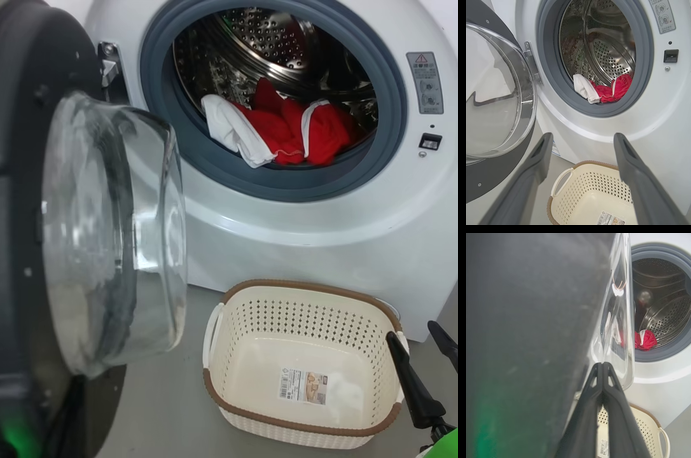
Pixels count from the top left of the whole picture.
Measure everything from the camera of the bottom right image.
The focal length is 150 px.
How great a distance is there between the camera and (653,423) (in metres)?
0.529

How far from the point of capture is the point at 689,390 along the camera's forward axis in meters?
0.458

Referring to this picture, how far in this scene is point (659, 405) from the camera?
52.9 centimetres

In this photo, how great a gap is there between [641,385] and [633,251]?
1.403 feet

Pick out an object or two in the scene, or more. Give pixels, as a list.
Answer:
- glass bowl (621, 327)

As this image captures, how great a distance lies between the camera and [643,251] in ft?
1.196

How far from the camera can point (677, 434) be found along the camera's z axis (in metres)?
0.647

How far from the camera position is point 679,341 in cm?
42.2

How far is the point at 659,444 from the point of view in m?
0.474

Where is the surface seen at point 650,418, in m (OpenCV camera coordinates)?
(0.269, 0.279, 0.542)

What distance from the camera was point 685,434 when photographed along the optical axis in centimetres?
65.8

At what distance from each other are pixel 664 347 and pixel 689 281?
21.2 cm

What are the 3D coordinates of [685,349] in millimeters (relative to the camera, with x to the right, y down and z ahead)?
(332, 13, 429)

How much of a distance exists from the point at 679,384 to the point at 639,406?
0.180 metres

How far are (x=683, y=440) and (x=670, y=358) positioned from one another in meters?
0.468
